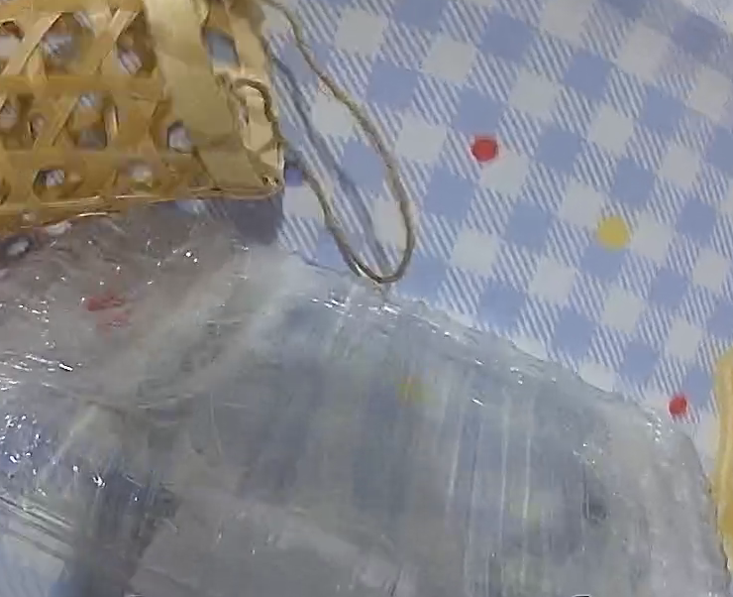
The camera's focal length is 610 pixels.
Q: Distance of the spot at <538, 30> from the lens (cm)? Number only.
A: 19.0
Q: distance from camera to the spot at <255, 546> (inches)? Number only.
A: 5.1
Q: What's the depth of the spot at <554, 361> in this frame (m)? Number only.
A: 0.225
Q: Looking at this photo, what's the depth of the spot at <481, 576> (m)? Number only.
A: 0.146
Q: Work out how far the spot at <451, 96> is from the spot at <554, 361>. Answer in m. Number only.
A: 0.105
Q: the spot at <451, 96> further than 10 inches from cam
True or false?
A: false
